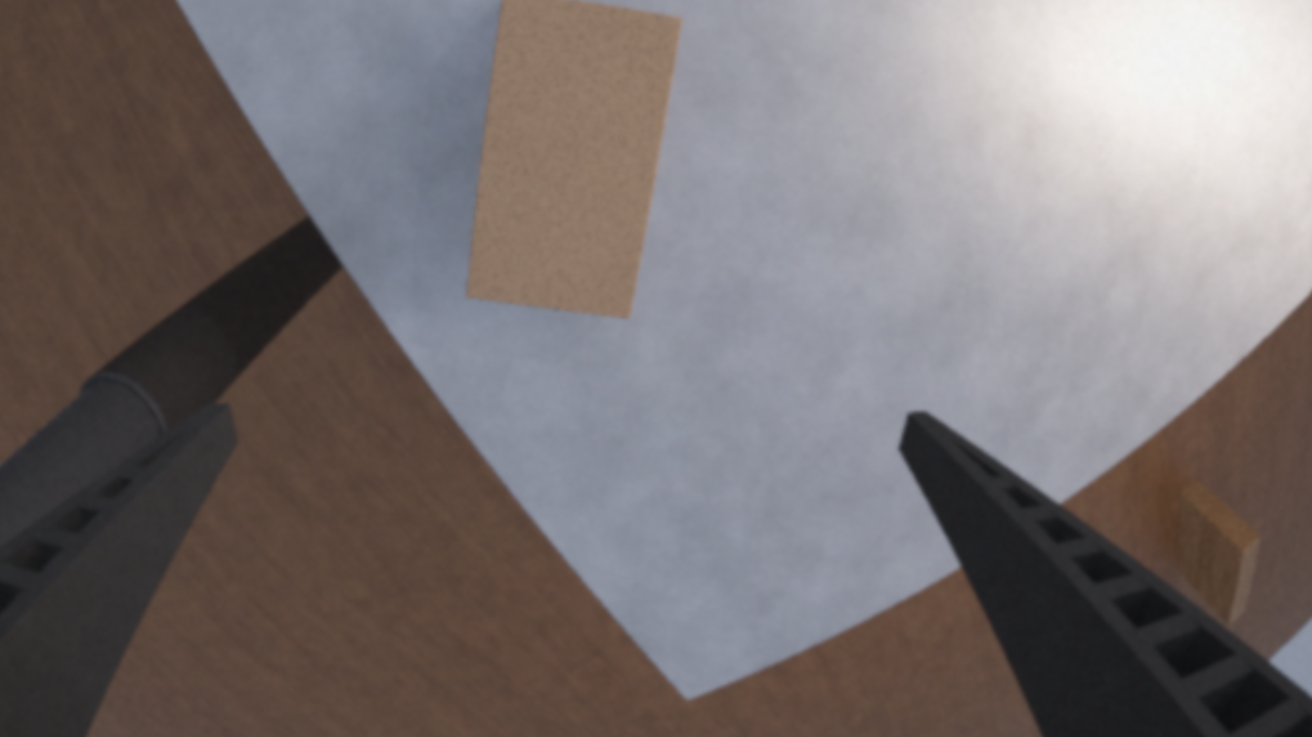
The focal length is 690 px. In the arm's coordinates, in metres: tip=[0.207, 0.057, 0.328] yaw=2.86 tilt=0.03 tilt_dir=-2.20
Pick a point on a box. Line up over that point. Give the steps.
Box: pixel (571, 153)
Spot straight below the gripper: (566, 156)
Offset right in the picture ≈ 0.003 m
Offset up in the picture ≈ 0.002 m
Picture right, in the arm's axes = (cos(yaw), sin(yaw)) = (cos(2.86), sin(2.86)) = (-0.961, 0.278)
Picture up, in the arm's axes = (-sin(yaw), cos(yaw)) = (-0.278, -0.961)
Move = offset right × picture right + offset up × picture up = 0.003 × (-0.961, 0.278) + 0.002 × (-0.278, -0.961) = (-0.003, -0.001) m
Goal = tip + move = (0.207, 0.057) + (-0.003, -0.001) = (0.204, 0.056) m
Length of the move = √((-0.003)² + (-0.001)²) = 0.003 m
Lined up before the move (within 0.02 m)? 0.003 < 0.02, so yes
